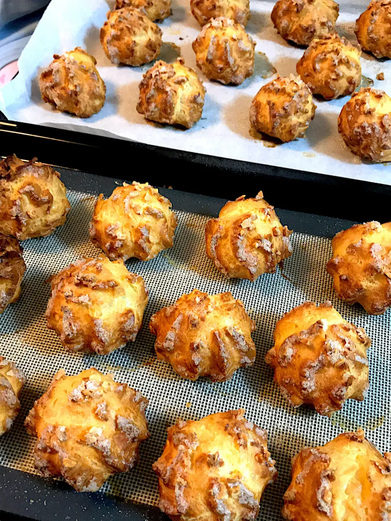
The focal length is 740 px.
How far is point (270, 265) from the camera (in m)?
0.367
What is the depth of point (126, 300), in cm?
34.8
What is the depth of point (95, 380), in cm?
31.9
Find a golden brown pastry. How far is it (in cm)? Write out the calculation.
Pixel: (87, 428)
Opposite edges: (36, 468), (136, 390)
Apparent span = √((136 - 36)² + (468 - 390)²) = 127 px
Actual span ≈ 5.3 cm
Depth = focal length × actual span / apparent span = 740 × 5.3 / 127 = 30.9 cm
